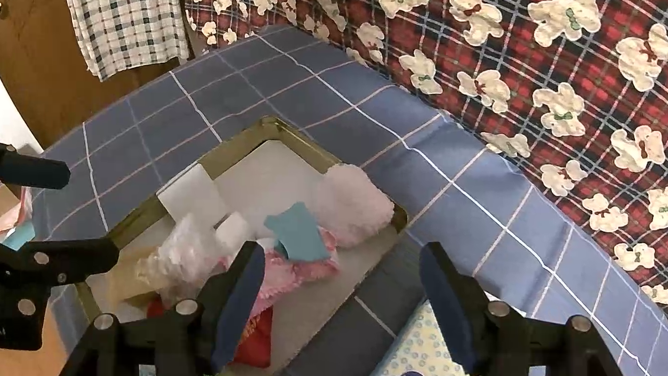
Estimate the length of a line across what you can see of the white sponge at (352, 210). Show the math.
Real span: about 7.2 cm
Edge pixels: (322, 177), (375, 234)
Apparent span = sqrt((375 - 322)^2 + (234 - 177)^2) = 78 px
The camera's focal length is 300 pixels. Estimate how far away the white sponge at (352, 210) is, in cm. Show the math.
Distance = focal length * real span / apparent span = 300 * 7.2 / 78 = 27.7 cm
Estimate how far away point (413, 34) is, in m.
0.37
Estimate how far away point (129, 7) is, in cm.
68.3
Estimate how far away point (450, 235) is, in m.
0.32
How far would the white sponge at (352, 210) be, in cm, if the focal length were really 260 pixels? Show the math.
Distance = focal length * real span / apparent span = 260 * 7.2 / 78 = 24.0 cm
